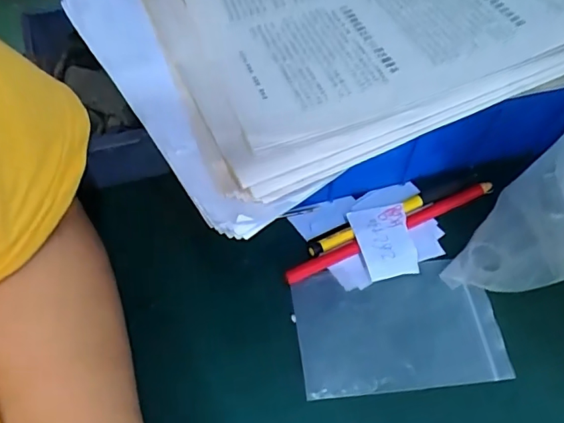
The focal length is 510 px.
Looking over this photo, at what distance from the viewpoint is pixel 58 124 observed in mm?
240

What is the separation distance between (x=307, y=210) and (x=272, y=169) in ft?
0.411

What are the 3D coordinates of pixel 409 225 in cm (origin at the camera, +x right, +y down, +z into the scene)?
(8.7, 0.9, 35.2)

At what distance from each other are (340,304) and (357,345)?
1.10 inches

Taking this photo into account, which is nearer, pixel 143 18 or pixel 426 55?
pixel 426 55

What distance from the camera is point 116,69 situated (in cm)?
32.0

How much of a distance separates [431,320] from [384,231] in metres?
0.065

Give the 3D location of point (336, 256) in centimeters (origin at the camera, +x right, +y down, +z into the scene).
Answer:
(3.6, 2.9, 33.8)

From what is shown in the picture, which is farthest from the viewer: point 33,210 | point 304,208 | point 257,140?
point 304,208

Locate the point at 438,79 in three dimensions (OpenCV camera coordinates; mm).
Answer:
(82, -69, 267)

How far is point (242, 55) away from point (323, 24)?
54 millimetres

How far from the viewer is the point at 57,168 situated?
9.21 inches

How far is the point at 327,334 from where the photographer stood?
314 millimetres

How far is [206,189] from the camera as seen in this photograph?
259 millimetres

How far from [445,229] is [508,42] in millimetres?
132

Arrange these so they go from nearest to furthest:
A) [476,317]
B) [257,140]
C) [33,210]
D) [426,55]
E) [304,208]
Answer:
[33,210]
[257,140]
[426,55]
[476,317]
[304,208]

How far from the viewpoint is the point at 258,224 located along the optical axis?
0.241 meters

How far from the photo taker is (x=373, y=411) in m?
0.291

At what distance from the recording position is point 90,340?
260 mm

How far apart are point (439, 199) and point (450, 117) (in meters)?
0.116

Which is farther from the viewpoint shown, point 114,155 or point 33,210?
point 114,155

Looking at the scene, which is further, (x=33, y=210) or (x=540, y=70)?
(x=540, y=70)

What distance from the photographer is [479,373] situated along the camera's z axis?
11.95 inches
